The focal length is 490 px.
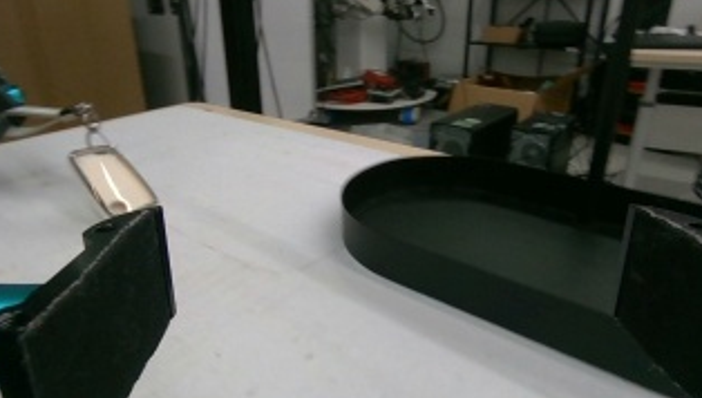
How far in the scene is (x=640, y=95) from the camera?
2444 mm

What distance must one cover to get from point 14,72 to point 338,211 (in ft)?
5.998

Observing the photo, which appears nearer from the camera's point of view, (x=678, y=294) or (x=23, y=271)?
(x=678, y=294)

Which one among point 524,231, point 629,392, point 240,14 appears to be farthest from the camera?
point 240,14

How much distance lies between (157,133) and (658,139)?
173.8 cm

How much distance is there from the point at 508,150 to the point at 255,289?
1.772 m

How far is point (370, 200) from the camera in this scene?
38.3 cm

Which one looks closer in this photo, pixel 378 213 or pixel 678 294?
pixel 678 294

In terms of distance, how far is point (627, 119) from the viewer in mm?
2478

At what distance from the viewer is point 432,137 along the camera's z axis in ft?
5.836

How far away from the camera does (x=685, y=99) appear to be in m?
1.791

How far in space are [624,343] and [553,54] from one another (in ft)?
10.251

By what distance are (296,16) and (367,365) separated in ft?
7.781

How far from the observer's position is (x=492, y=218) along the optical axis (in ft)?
1.182

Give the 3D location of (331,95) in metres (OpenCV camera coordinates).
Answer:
(-0.121, -0.648, 3.049)

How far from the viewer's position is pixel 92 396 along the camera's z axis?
0.214 feet

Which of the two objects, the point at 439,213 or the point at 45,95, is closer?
the point at 439,213

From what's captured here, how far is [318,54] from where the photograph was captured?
3134mm

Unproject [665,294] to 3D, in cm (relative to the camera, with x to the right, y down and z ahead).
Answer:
(5.2, 1.6, 8.1)

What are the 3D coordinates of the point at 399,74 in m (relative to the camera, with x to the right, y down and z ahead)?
(0.326, -0.846, 3.346)

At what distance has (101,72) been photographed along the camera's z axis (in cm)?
190.5

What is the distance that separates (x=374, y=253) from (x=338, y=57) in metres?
3.077

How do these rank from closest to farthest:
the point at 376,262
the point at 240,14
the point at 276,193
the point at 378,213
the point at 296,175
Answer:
1. the point at 376,262
2. the point at 378,213
3. the point at 276,193
4. the point at 296,175
5. the point at 240,14
